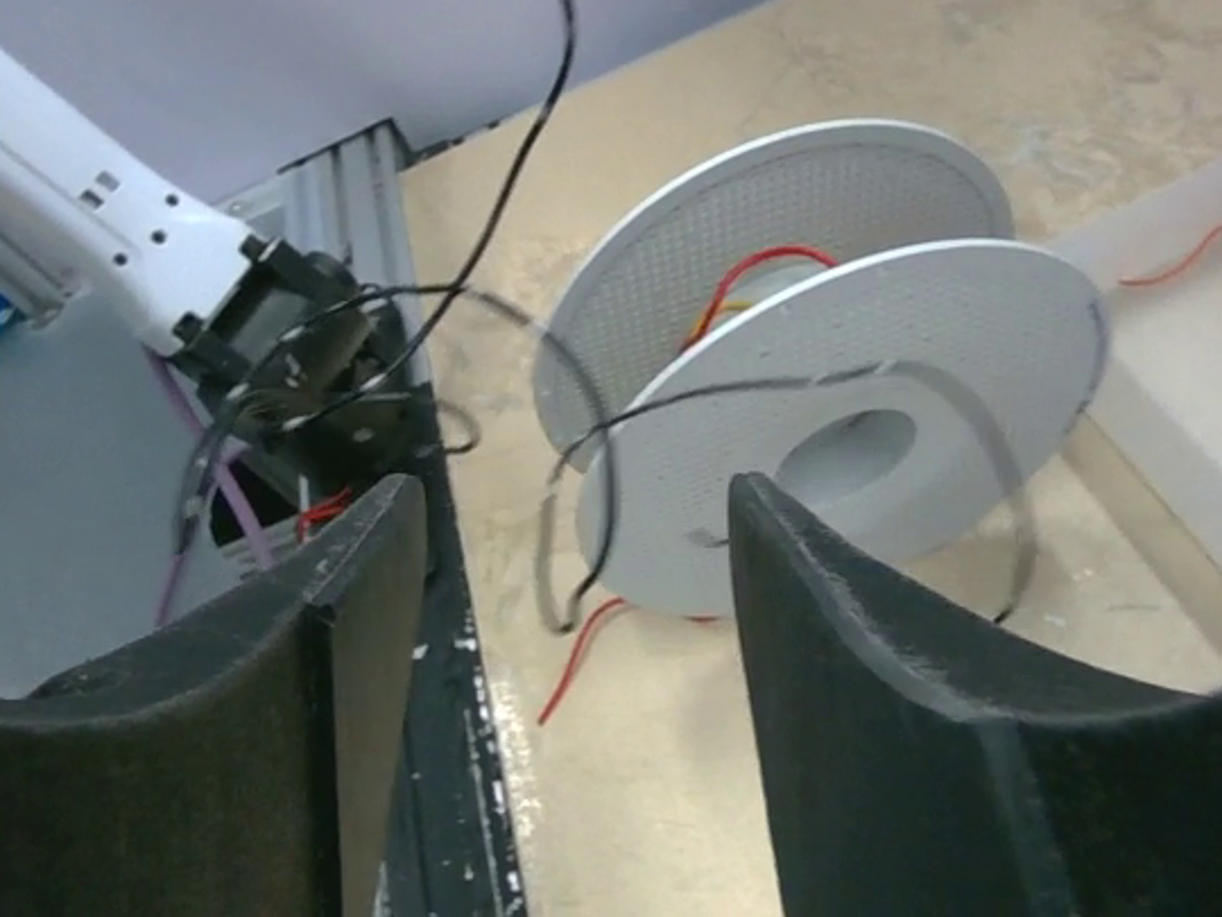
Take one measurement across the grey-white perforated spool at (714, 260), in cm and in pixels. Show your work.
Real size ≈ 15.6 cm
Endpoints: (553, 332), (967, 150)
Size in pixels = √((967 − 553)² + (332 − 150)²) = 452 px
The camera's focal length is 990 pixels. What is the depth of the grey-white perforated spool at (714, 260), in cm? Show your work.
Distance = focal length × real size ÷ size in pixels = 990 × 15.6 ÷ 452 = 34.2 cm
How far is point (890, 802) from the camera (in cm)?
6.9
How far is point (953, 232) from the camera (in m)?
0.355
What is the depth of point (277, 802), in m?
0.075
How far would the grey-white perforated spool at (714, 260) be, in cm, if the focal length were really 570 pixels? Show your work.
Distance = focal length × real size ÷ size in pixels = 570 × 15.6 ÷ 452 = 19.7 cm
